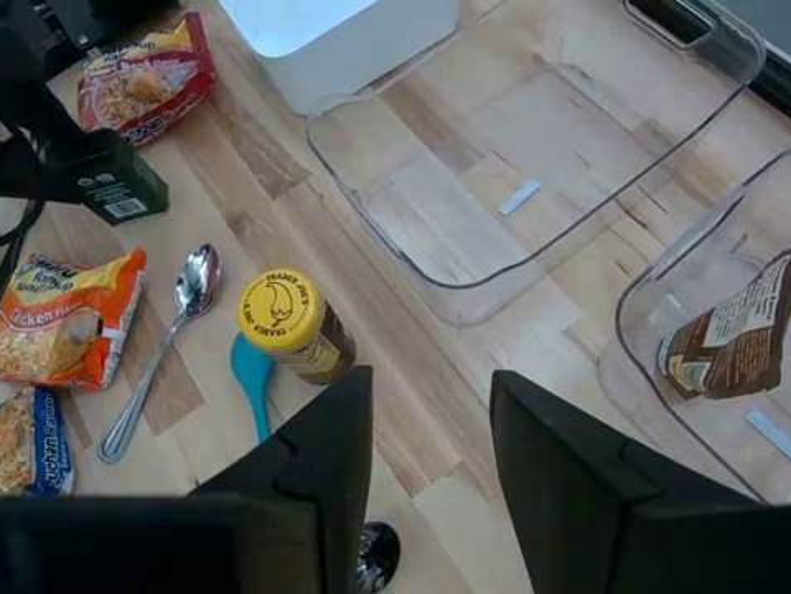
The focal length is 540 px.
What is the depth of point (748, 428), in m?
0.342
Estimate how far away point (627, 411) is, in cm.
35.7
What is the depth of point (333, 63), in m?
0.437
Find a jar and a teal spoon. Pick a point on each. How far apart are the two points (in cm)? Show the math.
Jar: pixel (290, 324), depth: about 29.8 cm
Teal spoon: pixel (249, 363), depth: about 39.7 cm
Offset across the image: about 5.9 cm
Depth offset = 39.7 - 29.8 = 9.9 cm
Straight-line distance = sqrt(offset across the image^2 + depth offset^2) = sqrt(5.9^2 + 9.9^2) = 11.5 cm
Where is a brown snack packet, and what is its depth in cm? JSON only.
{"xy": [722, 353], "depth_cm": 29.1}
